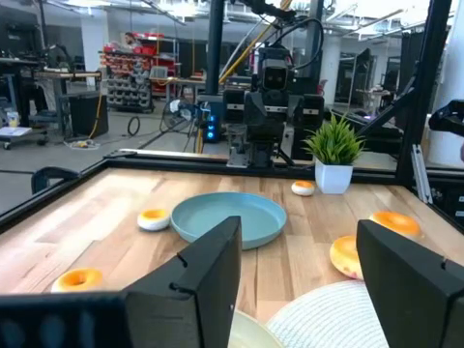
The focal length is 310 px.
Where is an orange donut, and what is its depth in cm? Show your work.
Pixel: (395, 221)
Opposite edges: (376, 213), (419, 232)
Apparent span = sqrt((419 - 376)^2 + (232 - 213)^2) = 47 px
True span: about 6.7 cm
Depth = focal length * true span / apparent span = 310 * 6.7 / 47 = 44.2 cm
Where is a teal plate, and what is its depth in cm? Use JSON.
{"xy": [198, 214], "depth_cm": 51.4}
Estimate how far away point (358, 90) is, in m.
4.012
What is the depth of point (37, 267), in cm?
35.9
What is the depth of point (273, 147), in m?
0.715
